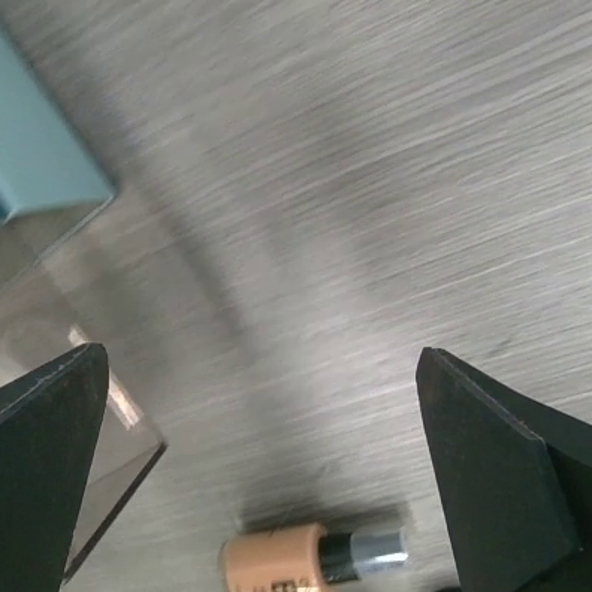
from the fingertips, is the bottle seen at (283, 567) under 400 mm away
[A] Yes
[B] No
[A] Yes
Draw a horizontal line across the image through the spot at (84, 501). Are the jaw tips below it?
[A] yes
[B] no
[B] no
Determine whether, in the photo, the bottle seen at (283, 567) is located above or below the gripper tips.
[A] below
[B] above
[A] below
